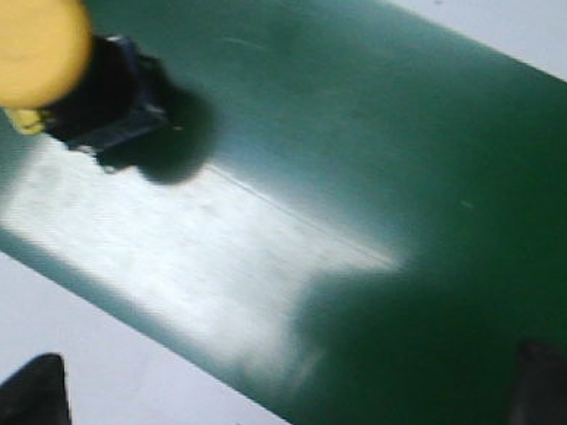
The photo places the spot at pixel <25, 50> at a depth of 152 millimeters.
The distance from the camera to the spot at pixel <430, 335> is 243 millimeters.
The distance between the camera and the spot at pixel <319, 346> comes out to 247 millimeters.
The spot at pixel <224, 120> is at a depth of 259 millimeters.
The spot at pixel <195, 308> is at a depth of 253 millimeters.
